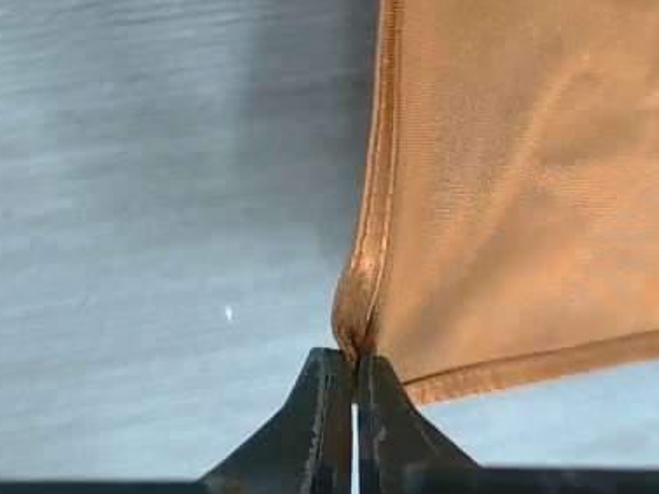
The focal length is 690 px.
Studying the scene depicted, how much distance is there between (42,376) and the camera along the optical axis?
7.77 inches

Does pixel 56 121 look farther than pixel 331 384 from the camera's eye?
Yes

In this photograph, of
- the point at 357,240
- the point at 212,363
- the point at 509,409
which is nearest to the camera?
the point at 357,240

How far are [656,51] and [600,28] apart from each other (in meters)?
0.017

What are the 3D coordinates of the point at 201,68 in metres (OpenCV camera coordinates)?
(-0.029, -0.040, 0.160)

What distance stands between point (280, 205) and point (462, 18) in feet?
0.208

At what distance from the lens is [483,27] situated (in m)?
0.162

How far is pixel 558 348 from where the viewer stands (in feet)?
0.692

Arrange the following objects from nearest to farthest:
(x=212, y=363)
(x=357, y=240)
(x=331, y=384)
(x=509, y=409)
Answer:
(x=331, y=384) → (x=357, y=240) → (x=212, y=363) → (x=509, y=409)

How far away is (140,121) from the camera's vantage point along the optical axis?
0.164 m

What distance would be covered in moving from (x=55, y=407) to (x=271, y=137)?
0.345 ft

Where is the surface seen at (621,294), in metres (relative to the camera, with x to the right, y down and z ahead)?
(0.088, 0.014, 0.203)

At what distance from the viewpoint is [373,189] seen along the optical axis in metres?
0.177

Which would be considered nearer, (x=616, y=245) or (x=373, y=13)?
(x=373, y=13)

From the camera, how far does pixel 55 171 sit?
0.168 metres

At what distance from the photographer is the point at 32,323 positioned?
0.618ft

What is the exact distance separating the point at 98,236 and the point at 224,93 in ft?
0.163

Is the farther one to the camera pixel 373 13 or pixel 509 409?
pixel 509 409

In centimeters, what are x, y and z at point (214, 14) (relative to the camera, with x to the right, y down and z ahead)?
(-2.5, -5.1, 15.5)

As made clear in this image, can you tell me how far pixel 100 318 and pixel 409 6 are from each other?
114mm

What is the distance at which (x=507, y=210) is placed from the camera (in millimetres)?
183

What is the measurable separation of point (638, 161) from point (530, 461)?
0.117m

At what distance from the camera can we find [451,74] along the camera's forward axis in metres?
0.167
